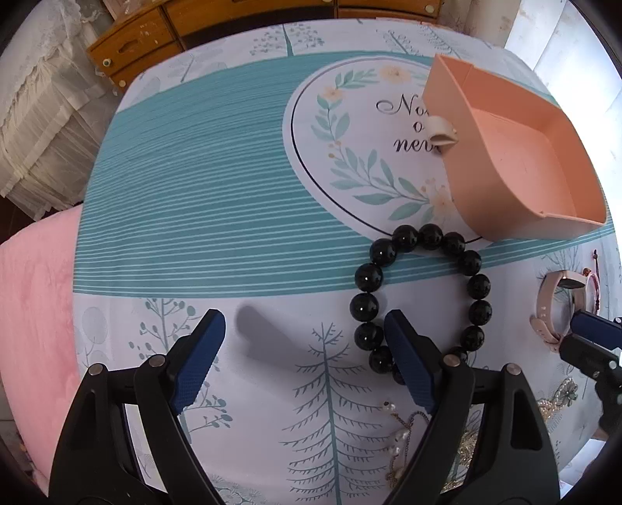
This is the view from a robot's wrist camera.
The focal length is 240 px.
- how far away is pixel [207, 241] from the camera in this shot
Tell me briefly.
- Measured from the camera, pixel [207, 241] is 14.3 cm away.
- How far are pixel [164, 264] and pixel [432, 218] from each other? Tell me briefly.
- Pixel [164, 264] and pixel [432, 218] sit about 17.7 cm from each other.
- What's the depth to pixel [432, 218]? Tell me briefly.
- Judging by eye, pixel [432, 218] is 13.2 cm from the camera.
- Measure the straight-line distance from pixel [488, 350] to pixel [231, 94]. Answer in a sentence.
- The vector from pixel [488, 350] to pixel [231, 94] has a length of 28.2 cm.
- From this vantage point, how far off is pixel [231, 94]? Tell me briefly.
- The distance from the camera to pixel [231, 94] is 17.9 cm.
- Depth check: which is nearer the camera, pixel [164, 264] or pixel [302, 401]? Answer in a sentence.
- Pixel [164, 264] and pixel [302, 401] differ in depth, and the closer of them is pixel [302, 401].
- Work out how far pixel [207, 241] is from pixel [302, 401]. Answer in a sentence.
- The actual distance between pixel [207, 241] and pixel [302, 401] is close to 11.2 cm.
- How far into the scene is pixel [488, 350], counting from the camera? Answer in a sentence.
- The distance between the camera and pixel [488, 350] comes out to 10.6 cm.
